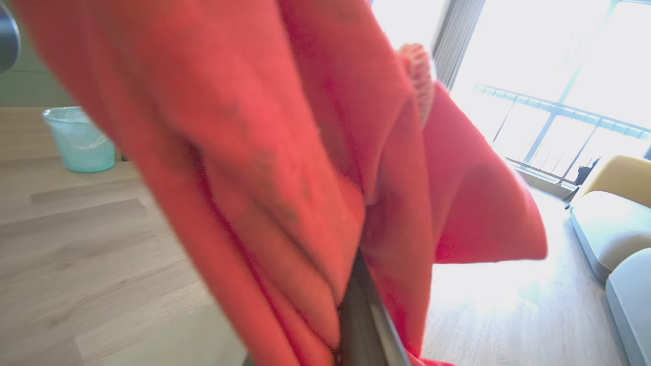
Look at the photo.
**Question:** Give the 3D distance separating the surface at <469, 37> and the surface at <53, 309>.
**Answer:** The distance of the surface at <469, 37> from the surface at <53, 309> is about 367.3 cm.

**Question:** Find the distance between the surface at <566, 199> and the surface at <486, 88>.
**Answer:** A string stretched from the surface at <566, 199> to the surface at <486, 88> would measure 150.2 cm.

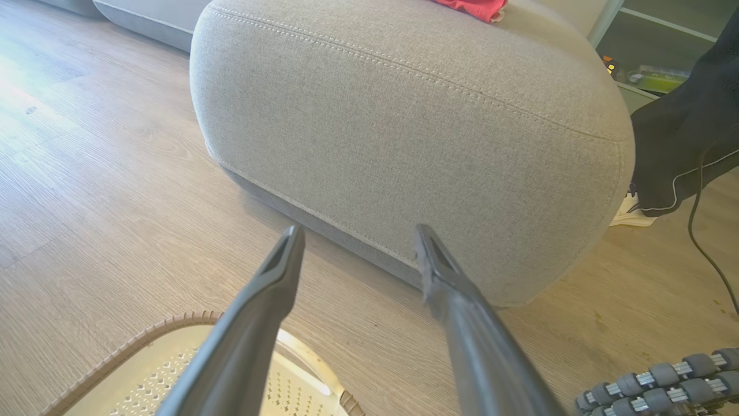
**Question:** Give the 3D distance separating the surface at <89, 401> and the surface at <532, 216>.
**Answer:** The distance of the surface at <89, 401> from the surface at <532, 216> is about 39.7 cm.

**Question:** Find the distance between the surface at <462, 179> and the surface at <124, 236>.
**Answer:** A string stretched from the surface at <462, 179> to the surface at <124, 236> would measure 53.5 cm.

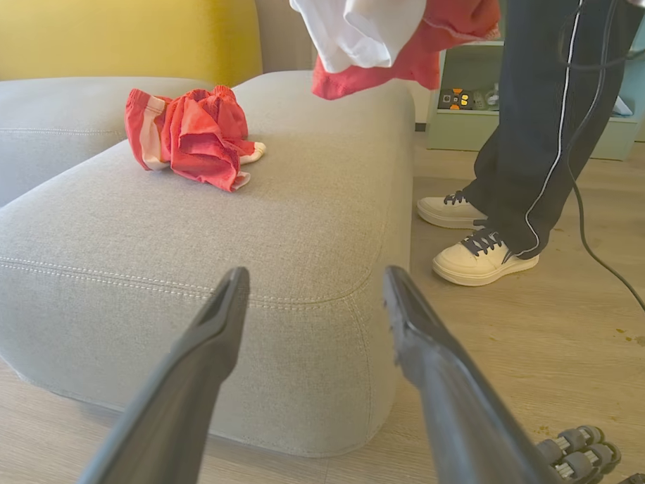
**Question:** Give the 3D distance separating the surface at <227, 17> and the surface at <539, 425>.
**Answer:** The distance of the surface at <227, 17> from the surface at <539, 425> is about 134.1 cm.

**Question:** Find the distance between the surface at <623, 426> and the surface at <193, 26>.
**Answer:** A string stretched from the surface at <623, 426> to the surface at <193, 26> would measure 144.1 cm.

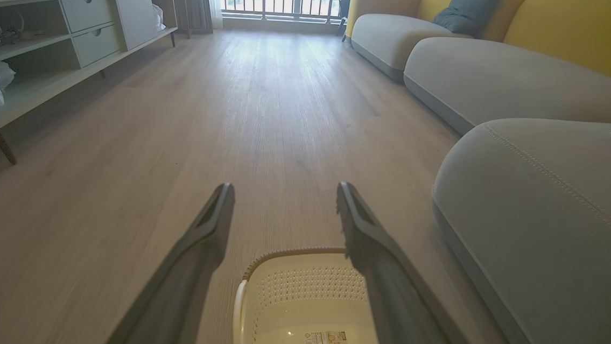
**Question:** Give the 3D distance separating the surface at <398, 140> and the surface at <333, 30>.
**Answer:** The distance of the surface at <398, 140> from the surface at <333, 30> is about 272.0 cm.

**Question:** Find the distance between the surface at <132, 119> and the surface at <31, 87>.
**Answer:** A string stretched from the surface at <132, 119> to the surface at <31, 87> would measure 36.6 cm.

